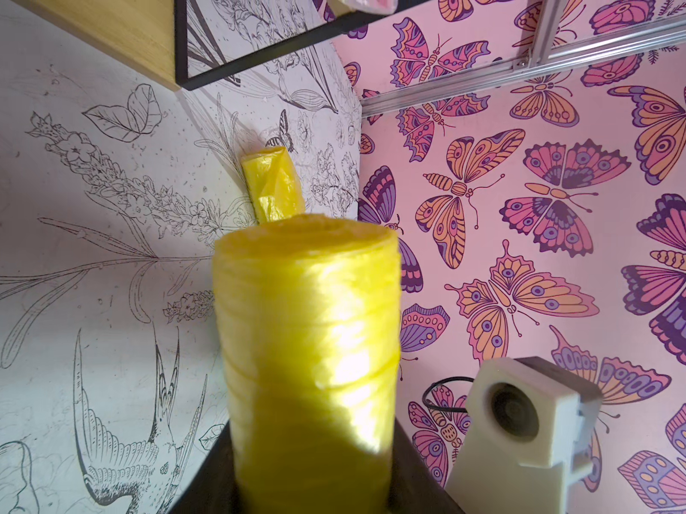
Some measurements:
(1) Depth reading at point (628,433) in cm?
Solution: About 56.2 centimetres.
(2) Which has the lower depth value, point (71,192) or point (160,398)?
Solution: Point (71,192).
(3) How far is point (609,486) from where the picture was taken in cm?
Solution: About 56.0 centimetres.
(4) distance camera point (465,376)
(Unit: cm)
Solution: About 66.5 centimetres.
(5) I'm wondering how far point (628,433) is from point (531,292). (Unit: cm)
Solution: About 25.7 centimetres.
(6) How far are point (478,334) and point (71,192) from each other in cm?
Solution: About 71.3 centimetres.
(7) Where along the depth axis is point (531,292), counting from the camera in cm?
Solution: About 64.6 centimetres.
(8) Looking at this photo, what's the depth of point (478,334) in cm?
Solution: About 66.8 centimetres.
